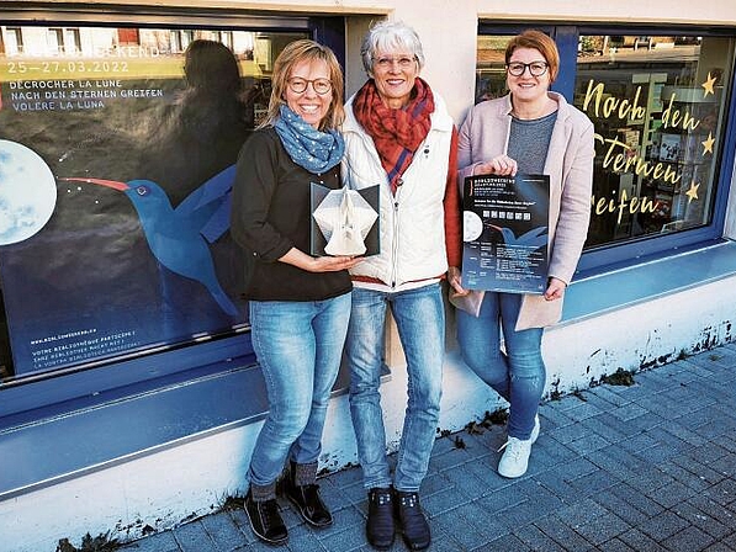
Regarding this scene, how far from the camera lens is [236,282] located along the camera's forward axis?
3.59 meters

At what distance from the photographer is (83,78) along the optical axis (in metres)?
2.91

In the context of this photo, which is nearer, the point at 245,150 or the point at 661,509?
the point at 245,150

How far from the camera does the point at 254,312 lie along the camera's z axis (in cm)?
270

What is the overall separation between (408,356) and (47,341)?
5.10ft

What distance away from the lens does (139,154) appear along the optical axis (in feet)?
10.3

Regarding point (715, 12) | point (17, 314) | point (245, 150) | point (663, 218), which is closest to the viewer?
point (245, 150)

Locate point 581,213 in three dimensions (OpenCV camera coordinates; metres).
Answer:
(0.94, -0.27, 3.18)

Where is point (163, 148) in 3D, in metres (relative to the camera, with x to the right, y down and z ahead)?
(-0.90, -0.56, 3.19)

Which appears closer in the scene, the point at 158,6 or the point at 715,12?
the point at 158,6

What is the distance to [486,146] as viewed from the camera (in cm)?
317

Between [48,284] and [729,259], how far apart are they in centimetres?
445

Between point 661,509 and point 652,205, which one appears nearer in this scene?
point 661,509

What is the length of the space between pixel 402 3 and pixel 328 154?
3.08 ft

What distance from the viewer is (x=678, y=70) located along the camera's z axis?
16.4 ft

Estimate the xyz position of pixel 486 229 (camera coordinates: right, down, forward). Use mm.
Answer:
(505, -197, 3093)

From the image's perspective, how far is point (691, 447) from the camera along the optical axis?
149 inches

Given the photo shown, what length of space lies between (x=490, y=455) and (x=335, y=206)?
5.87 feet

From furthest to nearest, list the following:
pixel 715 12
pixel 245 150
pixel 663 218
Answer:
1. pixel 663 218
2. pixel 715 12
3. pixel 245 150

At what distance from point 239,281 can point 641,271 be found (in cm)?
279

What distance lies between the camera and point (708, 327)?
4978 millimetres

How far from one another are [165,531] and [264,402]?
670 millimetres

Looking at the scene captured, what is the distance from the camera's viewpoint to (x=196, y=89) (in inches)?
126
